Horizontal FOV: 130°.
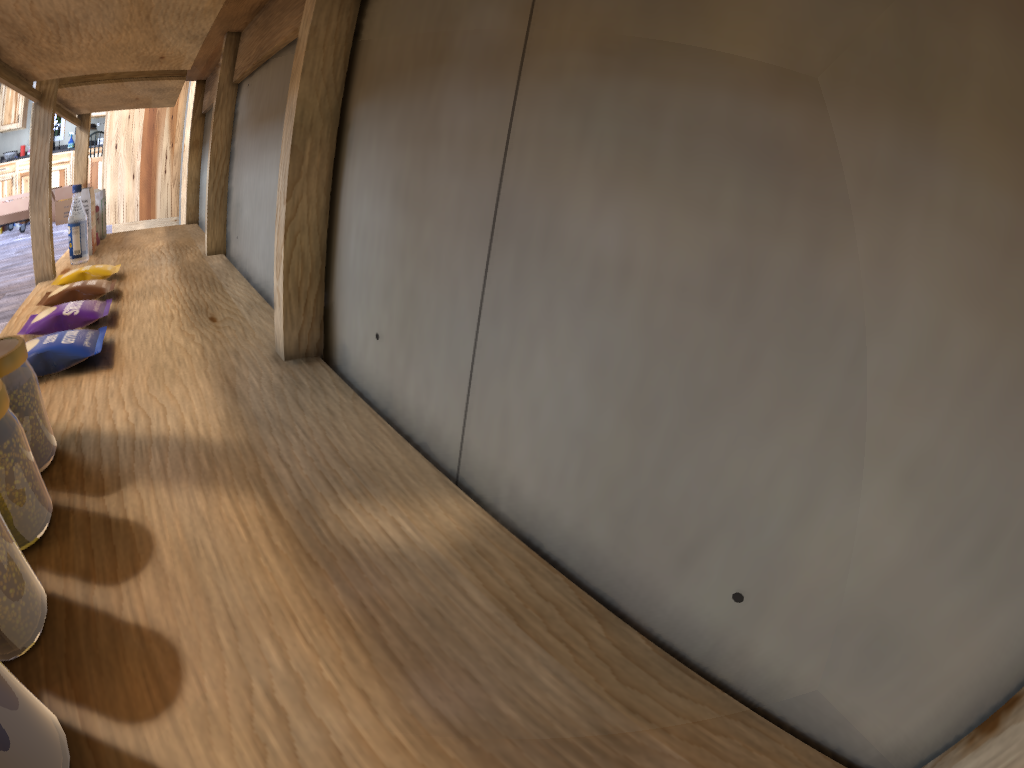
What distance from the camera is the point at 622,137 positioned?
0.230m

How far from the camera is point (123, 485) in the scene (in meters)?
0.287

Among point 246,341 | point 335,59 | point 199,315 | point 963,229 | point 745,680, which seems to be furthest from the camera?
point 199,315

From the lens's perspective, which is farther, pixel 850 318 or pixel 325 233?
pixel 325 233

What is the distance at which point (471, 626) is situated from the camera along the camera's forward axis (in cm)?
26.4

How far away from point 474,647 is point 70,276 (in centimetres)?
114.6

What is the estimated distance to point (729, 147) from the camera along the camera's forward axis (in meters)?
0.189

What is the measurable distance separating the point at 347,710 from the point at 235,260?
1.142m

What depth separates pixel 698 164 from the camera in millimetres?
204

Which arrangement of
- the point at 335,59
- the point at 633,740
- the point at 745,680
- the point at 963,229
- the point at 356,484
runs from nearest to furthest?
the point at 963,229 → the point at 633,740 → the point at 745,680 → the point at 356,484 → the point at 335,59

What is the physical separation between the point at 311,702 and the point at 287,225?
49.5 cm

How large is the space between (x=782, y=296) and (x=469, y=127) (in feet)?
0.858

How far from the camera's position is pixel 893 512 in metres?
0.160

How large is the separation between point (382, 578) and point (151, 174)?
3.577 metres

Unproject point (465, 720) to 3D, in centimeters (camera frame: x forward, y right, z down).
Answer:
(20.2, -2.6, 18.7)

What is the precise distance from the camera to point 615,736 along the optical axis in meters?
0.201

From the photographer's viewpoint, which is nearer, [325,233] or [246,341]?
[325,233]

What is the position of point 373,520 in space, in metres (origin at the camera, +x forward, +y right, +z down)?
(0.336, -0.110, 0.108)

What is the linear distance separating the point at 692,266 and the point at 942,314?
13.2 cm

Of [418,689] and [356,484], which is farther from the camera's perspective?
[356,484]

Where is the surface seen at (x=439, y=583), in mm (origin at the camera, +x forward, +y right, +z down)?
(293, -51, 139)

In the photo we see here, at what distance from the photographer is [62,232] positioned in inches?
95.66

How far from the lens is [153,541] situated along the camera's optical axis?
25.1 cm
